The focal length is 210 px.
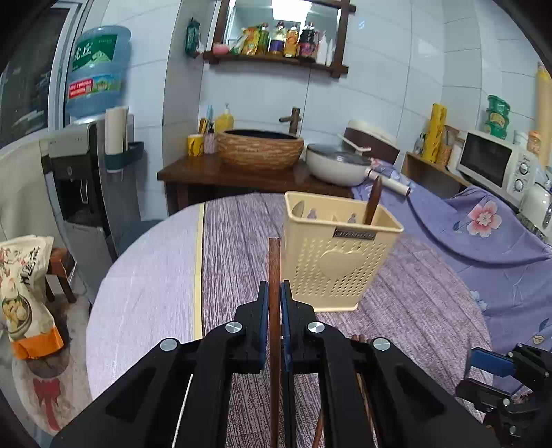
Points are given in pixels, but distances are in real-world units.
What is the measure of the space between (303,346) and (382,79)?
1.369 metres

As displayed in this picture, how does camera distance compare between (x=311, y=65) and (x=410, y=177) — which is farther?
(x=410, y=177)

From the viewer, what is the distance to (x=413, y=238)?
0.532 m

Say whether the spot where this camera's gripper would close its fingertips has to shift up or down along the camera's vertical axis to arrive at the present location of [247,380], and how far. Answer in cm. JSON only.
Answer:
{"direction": "down", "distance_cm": 13.6}

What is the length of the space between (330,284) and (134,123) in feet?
3.160

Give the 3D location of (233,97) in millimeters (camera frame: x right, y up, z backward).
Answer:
(-231, 741, -977)

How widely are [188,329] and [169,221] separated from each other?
0.926ft

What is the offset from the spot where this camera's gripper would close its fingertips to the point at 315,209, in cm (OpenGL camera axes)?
(5.3, 6.4, -14.7)

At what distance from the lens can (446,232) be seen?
1.994ft

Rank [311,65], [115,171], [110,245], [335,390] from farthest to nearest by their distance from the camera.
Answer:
[311,65] > [110,245] > [115,171] > [335,390]

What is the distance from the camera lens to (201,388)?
0.161 feet

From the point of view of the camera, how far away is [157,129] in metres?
0.704

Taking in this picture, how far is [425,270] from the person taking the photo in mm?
408

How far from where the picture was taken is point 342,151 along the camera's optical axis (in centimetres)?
83.5

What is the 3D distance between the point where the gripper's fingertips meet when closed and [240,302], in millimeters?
186

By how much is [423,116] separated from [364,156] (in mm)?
697

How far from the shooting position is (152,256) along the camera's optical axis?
0.342 metres

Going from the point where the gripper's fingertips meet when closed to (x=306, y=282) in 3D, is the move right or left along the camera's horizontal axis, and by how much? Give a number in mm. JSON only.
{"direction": "right", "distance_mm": 40}

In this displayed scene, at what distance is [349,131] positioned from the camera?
925 mm

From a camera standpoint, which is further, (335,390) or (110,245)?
(110,245)

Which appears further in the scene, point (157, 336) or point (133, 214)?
point (133, 214)

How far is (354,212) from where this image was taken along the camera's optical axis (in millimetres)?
283

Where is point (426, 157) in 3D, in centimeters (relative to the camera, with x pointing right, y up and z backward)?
(87.6, 43.1, -94.4)

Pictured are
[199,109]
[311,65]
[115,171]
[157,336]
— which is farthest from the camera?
[199,109]

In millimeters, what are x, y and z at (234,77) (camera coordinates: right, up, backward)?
(-226, 844, -915)

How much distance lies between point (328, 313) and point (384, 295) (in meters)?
0.122

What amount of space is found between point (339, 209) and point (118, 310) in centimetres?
35.7
